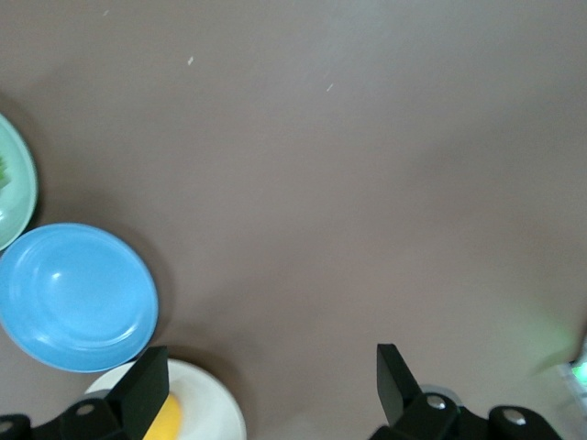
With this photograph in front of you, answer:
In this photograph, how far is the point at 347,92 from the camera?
401 mm

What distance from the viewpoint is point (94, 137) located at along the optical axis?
41.0 cm

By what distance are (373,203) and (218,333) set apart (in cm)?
26.1

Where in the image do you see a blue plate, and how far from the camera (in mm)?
(77, 298), 445 mm

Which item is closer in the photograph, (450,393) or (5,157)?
(5,157)

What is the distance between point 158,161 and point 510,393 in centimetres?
55.9

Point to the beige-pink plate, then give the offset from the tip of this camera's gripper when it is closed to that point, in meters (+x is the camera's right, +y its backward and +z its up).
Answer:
[216,409], offset (-0.095, -0.308, -0.192)

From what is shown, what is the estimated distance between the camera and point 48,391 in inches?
19.02

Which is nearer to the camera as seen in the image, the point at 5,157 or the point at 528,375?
the point at 5,157

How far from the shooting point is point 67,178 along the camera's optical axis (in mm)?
419

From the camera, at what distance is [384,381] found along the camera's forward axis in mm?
135

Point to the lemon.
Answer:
(165,418)

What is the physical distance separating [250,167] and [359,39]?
0.610ft

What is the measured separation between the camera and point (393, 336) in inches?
18.41

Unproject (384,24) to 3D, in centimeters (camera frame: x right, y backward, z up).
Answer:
(9.7, -38.5, 21.6)

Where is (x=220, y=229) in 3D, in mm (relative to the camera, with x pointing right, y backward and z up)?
(-92, -436, -10)

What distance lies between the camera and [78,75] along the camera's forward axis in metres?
0.40

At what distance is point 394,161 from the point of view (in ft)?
1.37

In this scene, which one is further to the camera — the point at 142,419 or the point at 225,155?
the point at 225,155

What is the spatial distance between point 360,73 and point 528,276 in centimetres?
33.2
